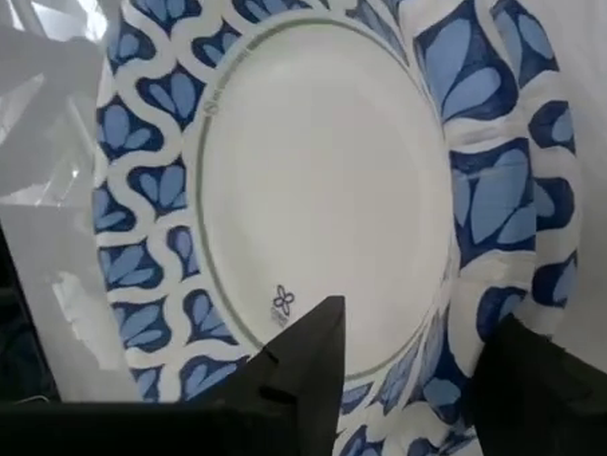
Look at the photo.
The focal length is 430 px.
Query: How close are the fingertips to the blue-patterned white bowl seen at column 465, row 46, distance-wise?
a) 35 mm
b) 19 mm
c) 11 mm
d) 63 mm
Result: d
